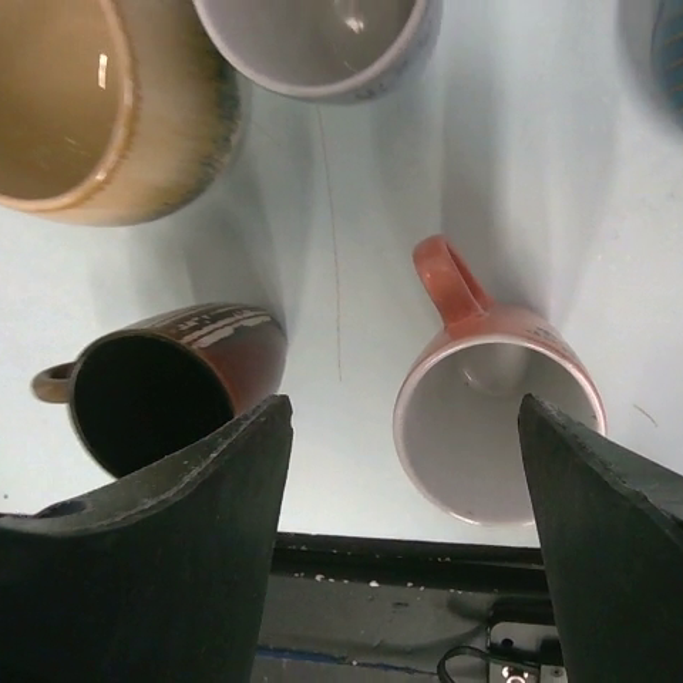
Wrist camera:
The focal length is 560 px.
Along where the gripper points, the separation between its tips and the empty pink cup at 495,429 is 0.041m.
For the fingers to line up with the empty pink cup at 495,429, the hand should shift 0.038m right.
